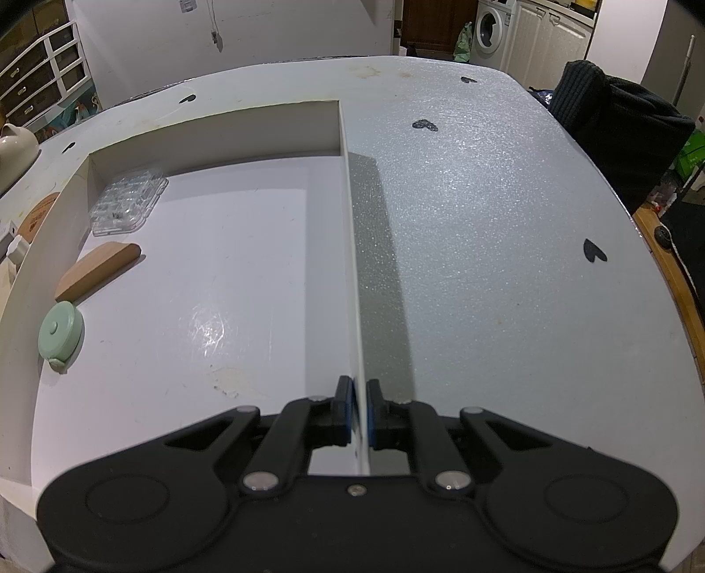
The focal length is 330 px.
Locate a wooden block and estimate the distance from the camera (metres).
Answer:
(99,269), 0.195 metres

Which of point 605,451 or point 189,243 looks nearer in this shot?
point 605,451

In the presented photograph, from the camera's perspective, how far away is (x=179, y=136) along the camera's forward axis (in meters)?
0.24

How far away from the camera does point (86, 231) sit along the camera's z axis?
23.6cm

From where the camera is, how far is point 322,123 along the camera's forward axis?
0.25 meters

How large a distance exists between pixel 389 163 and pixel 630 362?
254 millimetres

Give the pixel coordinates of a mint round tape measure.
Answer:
[59, 333]

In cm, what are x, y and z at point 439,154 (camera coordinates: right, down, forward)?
(7.5, -14.2, 27.8)

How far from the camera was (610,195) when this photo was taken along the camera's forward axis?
266 mm

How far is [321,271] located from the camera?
0.683ft

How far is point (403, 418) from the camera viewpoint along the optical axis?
0.09m

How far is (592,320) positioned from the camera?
0.627 ft

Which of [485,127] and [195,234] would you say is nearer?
[195,234]

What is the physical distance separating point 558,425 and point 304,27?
117.4 centimetres

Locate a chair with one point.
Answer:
[617, 132]

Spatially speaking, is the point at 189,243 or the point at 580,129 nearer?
the point at 189,243

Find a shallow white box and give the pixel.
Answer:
(350, 247)

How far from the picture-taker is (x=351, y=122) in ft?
1.00

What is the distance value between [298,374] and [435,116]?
31.2cm

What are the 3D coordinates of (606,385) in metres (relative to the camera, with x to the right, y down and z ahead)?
(0.164, 0.053, 0.167)

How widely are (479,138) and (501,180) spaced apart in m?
0.07

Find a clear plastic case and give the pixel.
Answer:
[128, 203]
